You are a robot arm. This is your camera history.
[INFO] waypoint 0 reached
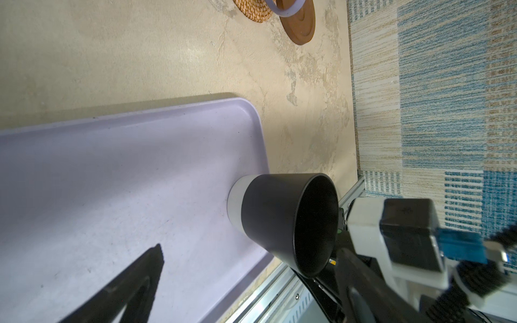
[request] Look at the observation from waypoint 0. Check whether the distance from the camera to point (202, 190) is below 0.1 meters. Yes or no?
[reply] no
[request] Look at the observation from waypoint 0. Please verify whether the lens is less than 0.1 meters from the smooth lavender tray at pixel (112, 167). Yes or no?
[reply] no
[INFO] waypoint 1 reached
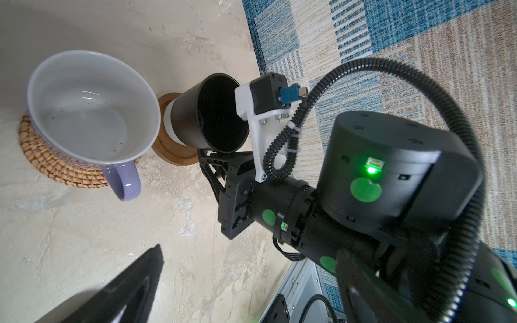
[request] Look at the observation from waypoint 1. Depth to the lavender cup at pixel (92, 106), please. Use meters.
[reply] 0.216 meters
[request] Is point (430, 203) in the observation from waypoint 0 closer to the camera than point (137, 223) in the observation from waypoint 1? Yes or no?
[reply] yes
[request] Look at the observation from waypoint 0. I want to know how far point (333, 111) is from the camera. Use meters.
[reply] 0.436 meters
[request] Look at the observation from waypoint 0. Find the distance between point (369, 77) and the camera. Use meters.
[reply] 0.538 meters
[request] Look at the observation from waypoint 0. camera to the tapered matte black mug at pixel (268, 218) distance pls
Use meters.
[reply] 0.168 meters
